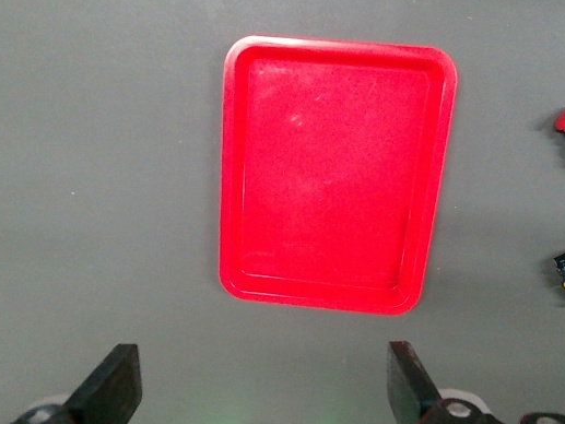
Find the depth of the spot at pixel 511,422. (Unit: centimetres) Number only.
60.0
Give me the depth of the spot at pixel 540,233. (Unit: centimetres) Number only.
52.8
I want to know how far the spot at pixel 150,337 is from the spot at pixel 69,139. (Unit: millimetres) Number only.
300
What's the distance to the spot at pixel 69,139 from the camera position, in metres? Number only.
0.556
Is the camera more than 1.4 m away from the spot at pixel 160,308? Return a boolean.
False
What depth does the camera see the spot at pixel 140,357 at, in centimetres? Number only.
63.8
